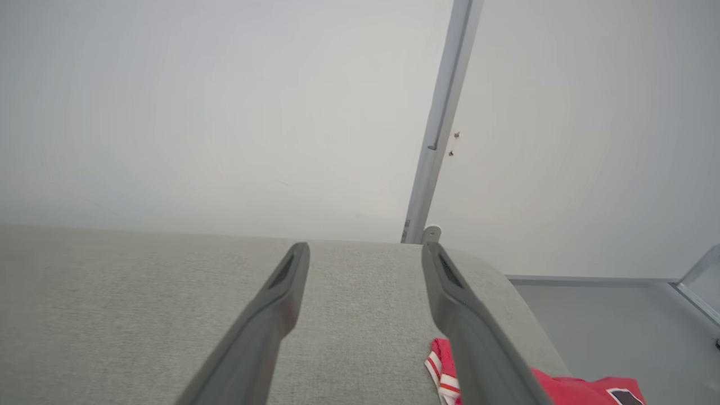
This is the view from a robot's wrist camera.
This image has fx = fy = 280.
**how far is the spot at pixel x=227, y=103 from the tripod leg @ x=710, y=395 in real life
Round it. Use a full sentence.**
I don't see the tripod leg anywhere in the frame.

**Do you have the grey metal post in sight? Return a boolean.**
true

